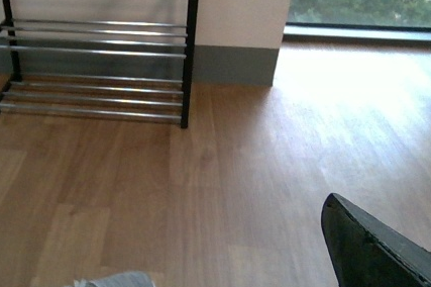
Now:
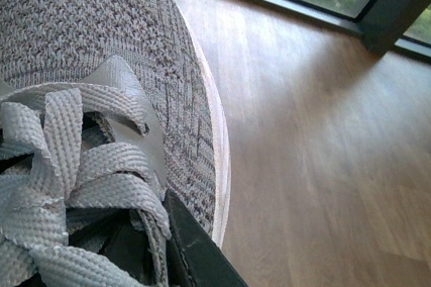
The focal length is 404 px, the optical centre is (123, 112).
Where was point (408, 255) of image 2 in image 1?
out of view
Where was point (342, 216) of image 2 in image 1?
out of view
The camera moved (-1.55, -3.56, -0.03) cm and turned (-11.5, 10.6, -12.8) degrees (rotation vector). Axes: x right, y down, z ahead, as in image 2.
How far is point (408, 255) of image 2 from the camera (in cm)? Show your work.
Match in image 1: out of view, so can't triangulate
Estimated depth ≈ 87.4 cm
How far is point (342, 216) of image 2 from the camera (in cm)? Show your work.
Match in image 1: out of view, so can't triangulate
Estimated depth ≈ 90.2 cm
